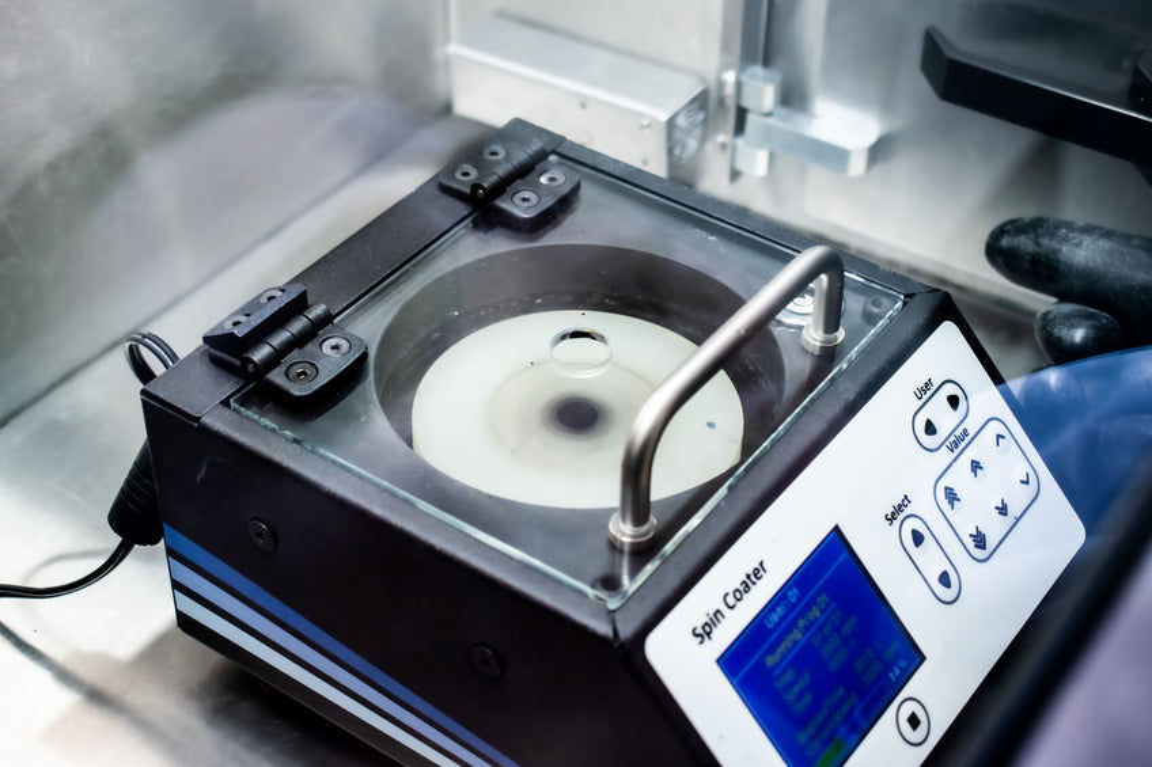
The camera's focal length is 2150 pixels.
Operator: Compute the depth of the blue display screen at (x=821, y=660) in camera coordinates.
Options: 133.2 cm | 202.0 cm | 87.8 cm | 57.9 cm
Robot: 57.9 cm
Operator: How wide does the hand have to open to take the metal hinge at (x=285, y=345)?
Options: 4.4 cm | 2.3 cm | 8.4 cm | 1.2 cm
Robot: 4.4 cm
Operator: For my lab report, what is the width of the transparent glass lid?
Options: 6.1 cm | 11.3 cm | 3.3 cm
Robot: 11.3 cm
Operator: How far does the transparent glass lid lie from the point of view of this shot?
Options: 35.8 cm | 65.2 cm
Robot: 65.2 cm
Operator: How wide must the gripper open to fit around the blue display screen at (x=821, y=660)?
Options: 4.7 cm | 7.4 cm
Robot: 4.7 cm
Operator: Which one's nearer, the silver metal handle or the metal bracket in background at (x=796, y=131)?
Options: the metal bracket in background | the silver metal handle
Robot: the silver metal handle
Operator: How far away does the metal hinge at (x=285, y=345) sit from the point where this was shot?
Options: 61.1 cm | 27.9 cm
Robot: 61.1 cm
